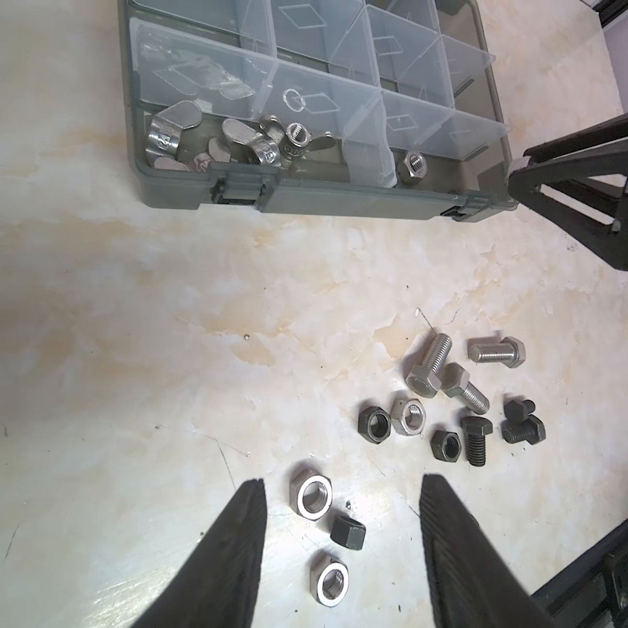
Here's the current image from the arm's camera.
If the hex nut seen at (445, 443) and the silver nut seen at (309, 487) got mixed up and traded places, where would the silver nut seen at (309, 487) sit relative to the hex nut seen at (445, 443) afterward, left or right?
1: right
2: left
1
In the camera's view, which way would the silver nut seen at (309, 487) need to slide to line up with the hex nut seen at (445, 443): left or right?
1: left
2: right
2
